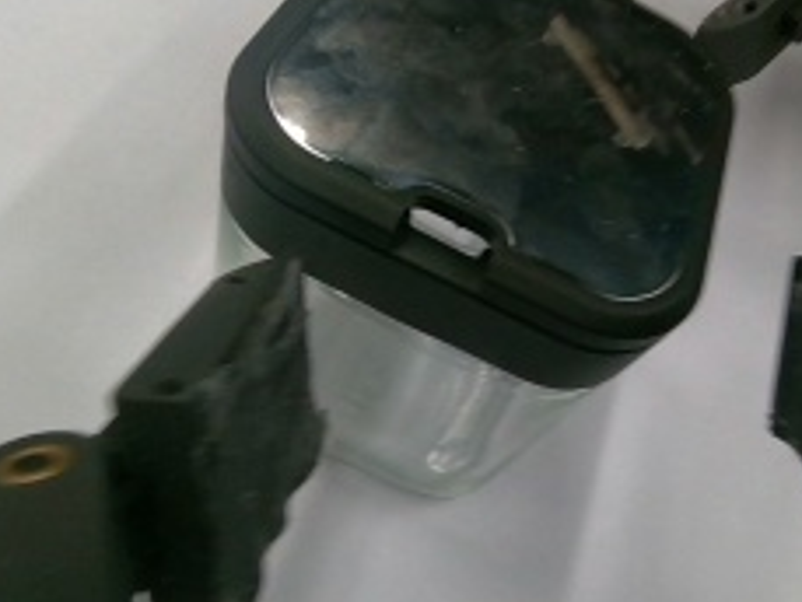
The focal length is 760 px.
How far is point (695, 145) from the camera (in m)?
0.123
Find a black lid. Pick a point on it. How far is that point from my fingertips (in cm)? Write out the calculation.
Where the fingertips would meet: pixel (537, 311), depth ~ 11.2 cm
Black lid: pixel (481, 117), depth ~ 11.2 cm
Ahead = object depth - fingertip depth = 11.2 - 11.2 = 0.0 cm
Right of the fingertips ~ -0.8 cm
Down from the fingertips ~ -2.9 cm
Total distance = sqrt(ahead**2 + right**2 + down**2) = sqrt(0.0**2 + (-0.8)**2 + (-2.9)**2) = 3.0 cm
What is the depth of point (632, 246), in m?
0.109
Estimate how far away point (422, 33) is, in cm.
11.7
